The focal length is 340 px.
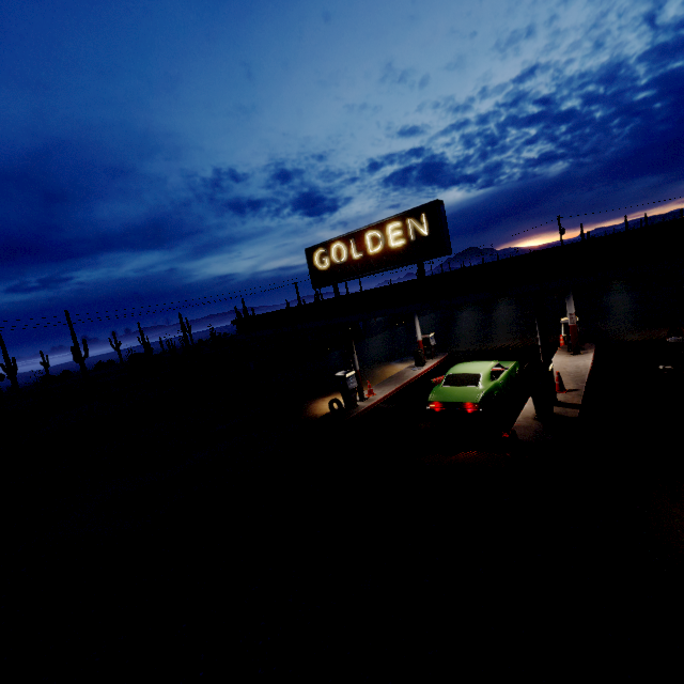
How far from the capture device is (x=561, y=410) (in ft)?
32.9

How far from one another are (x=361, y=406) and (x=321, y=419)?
1.80 meters

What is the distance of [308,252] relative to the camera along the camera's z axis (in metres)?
13.0

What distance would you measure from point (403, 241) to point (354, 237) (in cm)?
187

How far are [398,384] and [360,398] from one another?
2.46 meters

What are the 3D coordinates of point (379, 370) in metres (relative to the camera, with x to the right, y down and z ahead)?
(2.33, 1.74, 20.97)

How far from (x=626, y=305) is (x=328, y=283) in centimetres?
2495

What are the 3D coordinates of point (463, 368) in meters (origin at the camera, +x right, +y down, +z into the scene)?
(4.29, 0.93, 12.09)

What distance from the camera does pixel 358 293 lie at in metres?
9.37

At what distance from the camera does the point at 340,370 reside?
22.6m

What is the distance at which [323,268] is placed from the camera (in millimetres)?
12703

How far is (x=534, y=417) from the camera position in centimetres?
988

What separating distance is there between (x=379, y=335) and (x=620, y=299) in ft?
66.7

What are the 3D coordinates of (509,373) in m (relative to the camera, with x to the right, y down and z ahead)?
(6.05, 1.14, 12.38)

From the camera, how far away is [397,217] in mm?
10469

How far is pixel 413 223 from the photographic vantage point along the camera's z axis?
1020 cm

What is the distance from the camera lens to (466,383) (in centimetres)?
1127
